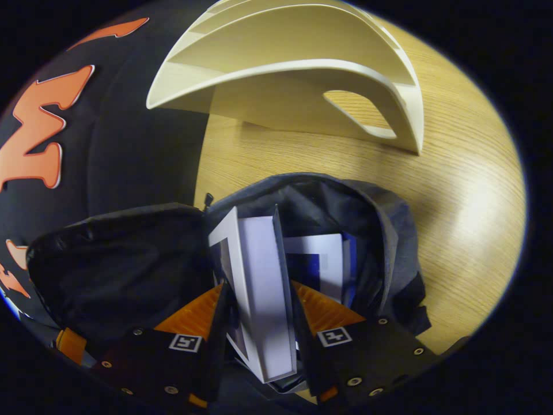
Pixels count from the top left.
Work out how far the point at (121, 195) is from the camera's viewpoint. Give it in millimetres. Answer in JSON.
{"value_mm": 364}
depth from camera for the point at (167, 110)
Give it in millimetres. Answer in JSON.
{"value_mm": 405}
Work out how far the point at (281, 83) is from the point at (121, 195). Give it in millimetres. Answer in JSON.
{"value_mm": 504}
